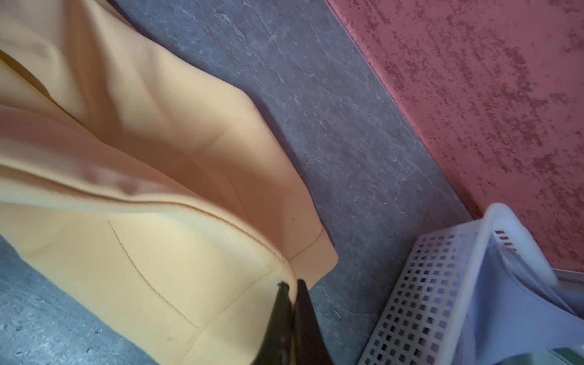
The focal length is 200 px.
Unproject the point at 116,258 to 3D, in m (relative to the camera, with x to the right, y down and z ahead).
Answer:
(-0.130, 0.058, 0.156)

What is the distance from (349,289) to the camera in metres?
0.261

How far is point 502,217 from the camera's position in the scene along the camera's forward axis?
23.8 centimetres

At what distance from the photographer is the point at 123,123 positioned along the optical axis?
0.582 feet

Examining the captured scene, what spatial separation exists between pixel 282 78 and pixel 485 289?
0.341m

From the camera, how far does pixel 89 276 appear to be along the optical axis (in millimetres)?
154

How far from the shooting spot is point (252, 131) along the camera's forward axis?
8.91 inches

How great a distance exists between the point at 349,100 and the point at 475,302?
0.294 m

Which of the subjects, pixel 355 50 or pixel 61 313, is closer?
pixel 61 313

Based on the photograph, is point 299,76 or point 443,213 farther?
point 443,213

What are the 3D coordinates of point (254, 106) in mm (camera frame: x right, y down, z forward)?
(-38, -75, 233)

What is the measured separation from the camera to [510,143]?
11.88 inches

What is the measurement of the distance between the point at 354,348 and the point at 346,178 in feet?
0.648

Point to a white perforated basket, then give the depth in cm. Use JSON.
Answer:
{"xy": [426, 300], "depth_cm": 22.3}

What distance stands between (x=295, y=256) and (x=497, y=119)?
33.9cm

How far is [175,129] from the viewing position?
0.196m

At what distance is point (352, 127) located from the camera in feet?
1.000

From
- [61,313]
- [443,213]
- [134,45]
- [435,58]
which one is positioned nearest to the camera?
[61,313]
